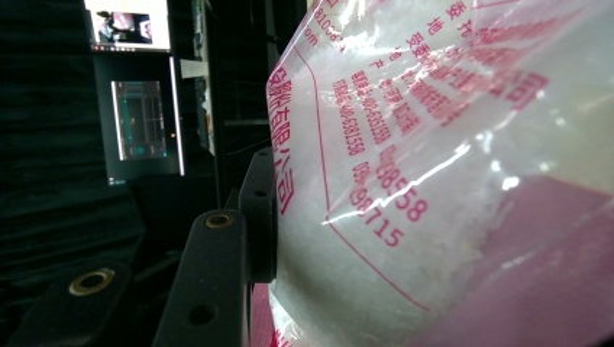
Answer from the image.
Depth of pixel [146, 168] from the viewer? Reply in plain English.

Somewhere near 6 feet.

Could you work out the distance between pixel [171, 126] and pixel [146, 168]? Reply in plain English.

My estimate is 1 foot.

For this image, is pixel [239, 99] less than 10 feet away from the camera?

yes

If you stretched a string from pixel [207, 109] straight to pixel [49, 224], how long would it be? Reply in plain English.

I get 6 feet.

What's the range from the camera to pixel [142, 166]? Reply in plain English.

Its depth is about 6 feet.

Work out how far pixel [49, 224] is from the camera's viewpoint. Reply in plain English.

Depth: 8 feet.

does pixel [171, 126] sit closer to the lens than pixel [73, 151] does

yes

